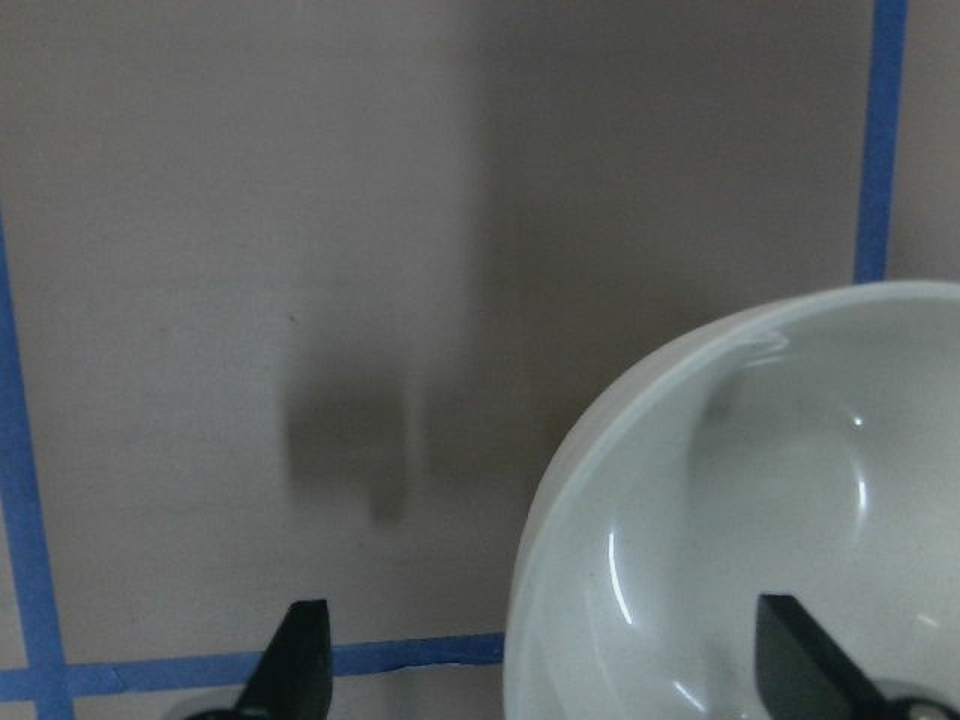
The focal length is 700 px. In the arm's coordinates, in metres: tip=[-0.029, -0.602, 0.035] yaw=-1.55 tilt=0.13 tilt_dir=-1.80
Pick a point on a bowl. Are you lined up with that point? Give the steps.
Bowl: pixel (774, 453)
Going straight down, the gripper lands at: (509, 539)
Error right in the picture: about 0.079 m
Error up in the picture: about 0.021 m
Picture right, in the arm's axes = (cos(yaw), sin(yaw)) = (cos(-1.55), sin(-1.55)) = (0.021, -1.000)
Picture up, in the arm's axes = (-sin(yaw), cos(yaw)) = (1.000, 0.021)
Move = error right * picture right + error up * picture up = 0.079 * (0.021, -1.000) + 0.021 * (1.000, 0.021) = (0.023, -0.079) m
New position = tip + move = (-0.029, -0.602) + (0.023, -0.079) = (-0.006, -0.681) m
Distance to move = sqrt(0.023^2 + (-0.079)^2) = 0.082 m
Lined up (within 0.02 m)? 0.082 >= 0.02, so no
